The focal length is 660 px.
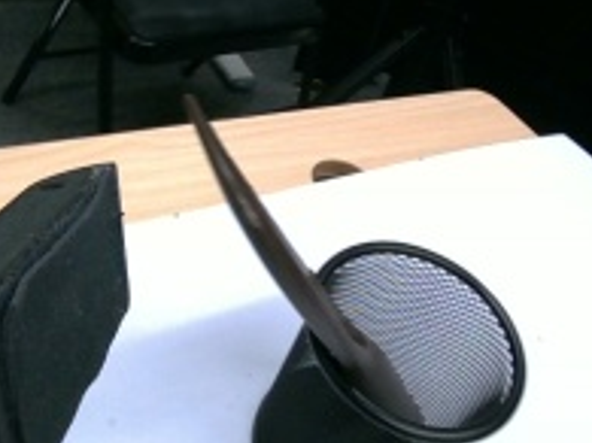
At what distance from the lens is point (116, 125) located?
1398mm

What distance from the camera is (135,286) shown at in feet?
1.15

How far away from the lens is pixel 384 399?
0.23 metres

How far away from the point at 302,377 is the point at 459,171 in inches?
11.84

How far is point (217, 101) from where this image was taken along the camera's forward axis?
1537 mm

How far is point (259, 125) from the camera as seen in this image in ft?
1.68

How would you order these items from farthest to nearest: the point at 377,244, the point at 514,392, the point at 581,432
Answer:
the point at 581,432
the point at 377,244
the point at 514,392

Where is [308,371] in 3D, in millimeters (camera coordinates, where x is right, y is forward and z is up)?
(5, 248, -56)

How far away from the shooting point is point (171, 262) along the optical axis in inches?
14.51

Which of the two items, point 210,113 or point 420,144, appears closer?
point 420,144

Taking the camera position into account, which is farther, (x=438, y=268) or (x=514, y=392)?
(x=438, y=268)

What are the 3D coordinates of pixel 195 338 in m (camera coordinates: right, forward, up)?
(-0.050, 0.339, -0.059)

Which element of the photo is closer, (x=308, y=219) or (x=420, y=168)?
(x=308, y=219)

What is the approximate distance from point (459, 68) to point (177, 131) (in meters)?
1.17

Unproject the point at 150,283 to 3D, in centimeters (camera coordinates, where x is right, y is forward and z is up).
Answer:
(-7.6, 35.4, -3.3)

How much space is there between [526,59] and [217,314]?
4.094 feet

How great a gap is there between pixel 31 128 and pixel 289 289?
130.1 cm

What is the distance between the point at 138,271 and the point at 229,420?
0.10 meters

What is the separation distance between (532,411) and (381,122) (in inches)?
10.95

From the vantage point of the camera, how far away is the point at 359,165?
50.8cm

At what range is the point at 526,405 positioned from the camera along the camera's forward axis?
36.7 cm

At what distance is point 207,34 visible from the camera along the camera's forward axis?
1013mm

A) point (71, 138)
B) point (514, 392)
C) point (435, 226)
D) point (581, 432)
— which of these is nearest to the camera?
point (514, 392)
